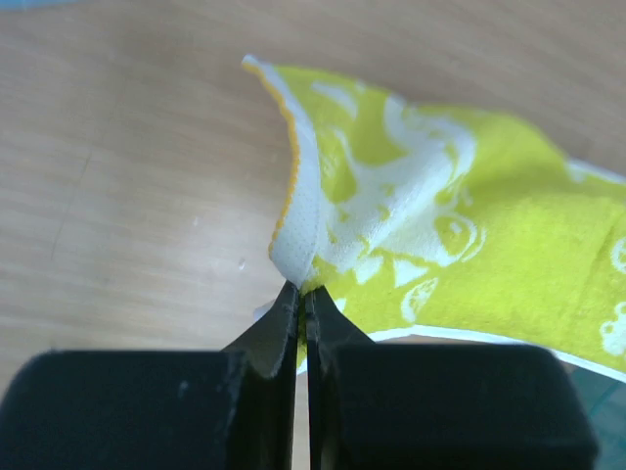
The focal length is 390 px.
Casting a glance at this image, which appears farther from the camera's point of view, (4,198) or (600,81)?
(600,81)

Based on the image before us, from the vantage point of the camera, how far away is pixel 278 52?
345 millimetres

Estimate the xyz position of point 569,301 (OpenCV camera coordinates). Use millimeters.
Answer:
(215, 54, 319)

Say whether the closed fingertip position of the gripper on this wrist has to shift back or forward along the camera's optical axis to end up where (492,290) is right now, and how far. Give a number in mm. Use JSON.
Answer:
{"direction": "forward", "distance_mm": 149}

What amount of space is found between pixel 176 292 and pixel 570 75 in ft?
1.614

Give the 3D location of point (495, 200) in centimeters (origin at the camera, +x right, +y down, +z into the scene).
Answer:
(14.7, -3.0, 31.0)

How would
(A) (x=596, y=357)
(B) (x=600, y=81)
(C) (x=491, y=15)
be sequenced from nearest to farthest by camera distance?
(A) (x=596, y=357), (C) (x=491, y=15), (B) (x=600, y=81)

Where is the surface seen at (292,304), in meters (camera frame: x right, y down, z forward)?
(-0.006, 0.019, 0.112)

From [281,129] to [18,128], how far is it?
0.217 meters

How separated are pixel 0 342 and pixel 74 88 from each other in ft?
0.780

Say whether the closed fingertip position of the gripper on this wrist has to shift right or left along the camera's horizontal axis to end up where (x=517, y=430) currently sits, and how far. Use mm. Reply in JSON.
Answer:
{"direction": "right", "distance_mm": 19}

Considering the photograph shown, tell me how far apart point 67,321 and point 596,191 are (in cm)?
50.5

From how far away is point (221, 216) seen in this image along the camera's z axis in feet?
1.212

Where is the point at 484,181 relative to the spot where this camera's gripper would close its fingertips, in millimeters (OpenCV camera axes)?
(142, -63, 162)

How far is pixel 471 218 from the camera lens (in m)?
0.297

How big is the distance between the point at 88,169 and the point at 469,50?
1.262 ft

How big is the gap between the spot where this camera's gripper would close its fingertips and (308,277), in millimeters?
12

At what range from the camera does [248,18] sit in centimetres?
33.2

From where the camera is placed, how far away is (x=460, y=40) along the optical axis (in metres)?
0.388

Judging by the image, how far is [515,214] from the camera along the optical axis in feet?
1.023

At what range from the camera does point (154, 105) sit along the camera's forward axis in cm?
33.0

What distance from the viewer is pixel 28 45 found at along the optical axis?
29.5 cm

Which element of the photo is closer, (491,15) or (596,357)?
(596,357)

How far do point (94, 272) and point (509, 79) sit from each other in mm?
465

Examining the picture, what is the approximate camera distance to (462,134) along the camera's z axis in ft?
0.972

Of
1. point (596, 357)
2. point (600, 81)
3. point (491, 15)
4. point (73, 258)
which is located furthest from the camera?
point (600, 81)

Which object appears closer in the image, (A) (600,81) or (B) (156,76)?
(B) (156,76)
